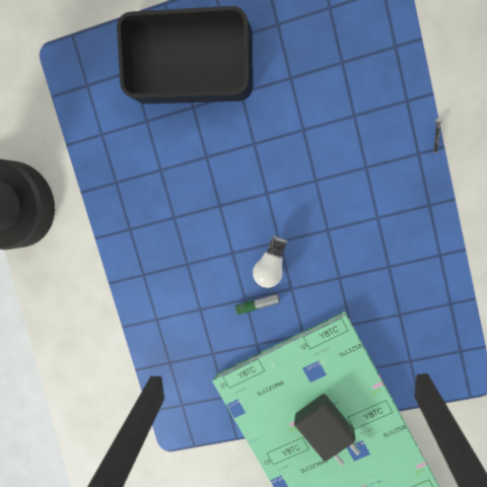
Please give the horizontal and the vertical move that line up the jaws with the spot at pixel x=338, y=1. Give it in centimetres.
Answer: 4.5 centimetres to the right, 19.6 centimetres up
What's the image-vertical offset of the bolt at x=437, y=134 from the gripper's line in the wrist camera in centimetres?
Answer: 8.2 centimetres up
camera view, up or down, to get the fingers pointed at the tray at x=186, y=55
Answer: up
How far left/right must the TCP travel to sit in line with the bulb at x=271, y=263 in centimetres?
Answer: 1.5 centimetres to the left
